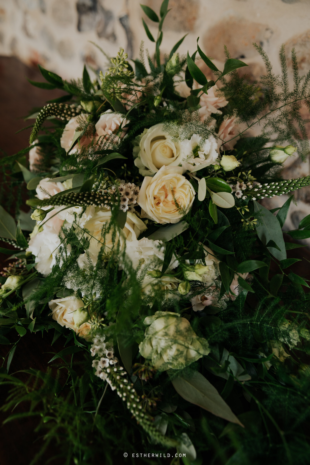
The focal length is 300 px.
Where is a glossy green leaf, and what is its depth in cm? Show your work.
Position in the image: (203, 395)
Endpoints: (176, 377), (241, 424)
Size in pixels = sqrt((241 - 176)^2 + (424 - 377)^2) = 80 px
Real size: about 8.0 cm
Distance from the camera = focal length * real size / size in pixels = 300 * 8.0 / 80 = 30.0 cm
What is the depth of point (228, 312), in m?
0.36
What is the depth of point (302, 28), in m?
0.41
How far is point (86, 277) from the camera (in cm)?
34.9
